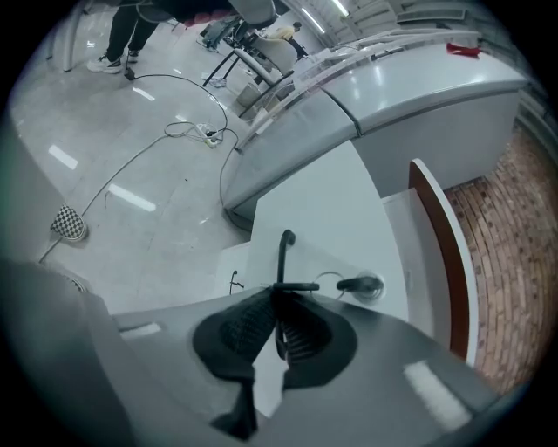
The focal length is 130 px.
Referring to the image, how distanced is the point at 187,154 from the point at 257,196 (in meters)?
0.505

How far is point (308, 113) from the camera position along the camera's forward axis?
439mm

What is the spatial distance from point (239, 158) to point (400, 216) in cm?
99.3

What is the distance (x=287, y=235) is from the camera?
13.5 centimetres

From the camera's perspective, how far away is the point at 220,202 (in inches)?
27.97

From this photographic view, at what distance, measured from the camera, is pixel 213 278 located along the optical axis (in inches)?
22.25

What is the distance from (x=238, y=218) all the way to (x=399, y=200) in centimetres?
74.6

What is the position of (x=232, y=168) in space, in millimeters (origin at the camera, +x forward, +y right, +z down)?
(842, -322, -380)

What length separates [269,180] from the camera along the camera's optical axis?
483 millimetres

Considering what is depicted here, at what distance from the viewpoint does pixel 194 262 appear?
52.8 cm

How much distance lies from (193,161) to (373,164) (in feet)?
2.838

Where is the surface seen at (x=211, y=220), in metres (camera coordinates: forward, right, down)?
(0.646, -0.354, -0.014)

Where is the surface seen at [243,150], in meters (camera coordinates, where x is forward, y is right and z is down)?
(0.889, -0.262, -0.539)

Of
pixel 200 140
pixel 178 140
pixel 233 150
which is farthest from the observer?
pixel 233 150

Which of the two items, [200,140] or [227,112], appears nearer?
[200,140]

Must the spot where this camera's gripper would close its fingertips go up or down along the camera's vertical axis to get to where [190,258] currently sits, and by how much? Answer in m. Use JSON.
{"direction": "down", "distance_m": 0.108}

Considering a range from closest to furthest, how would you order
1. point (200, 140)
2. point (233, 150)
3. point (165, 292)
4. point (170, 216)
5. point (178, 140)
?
point (165, 292), point (170, 216), point (178, 140), point (200, 140), point (233, 150)

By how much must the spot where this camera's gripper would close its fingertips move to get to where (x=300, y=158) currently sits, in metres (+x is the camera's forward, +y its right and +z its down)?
(0.277, 0.074, -0.255)

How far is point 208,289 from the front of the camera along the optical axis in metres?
0.534

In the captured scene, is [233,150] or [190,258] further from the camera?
[233,150]

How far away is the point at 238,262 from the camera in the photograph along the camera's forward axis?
19.20 inches

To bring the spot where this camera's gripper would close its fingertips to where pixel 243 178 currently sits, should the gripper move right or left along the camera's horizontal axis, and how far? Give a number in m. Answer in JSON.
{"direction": "left", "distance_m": 0.175}

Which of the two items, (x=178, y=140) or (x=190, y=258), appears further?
(x=178, y=140)

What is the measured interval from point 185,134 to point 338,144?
86.0cm

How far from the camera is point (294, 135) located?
43.9cm

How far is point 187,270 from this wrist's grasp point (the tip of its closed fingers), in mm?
575

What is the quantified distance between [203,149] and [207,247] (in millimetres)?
602
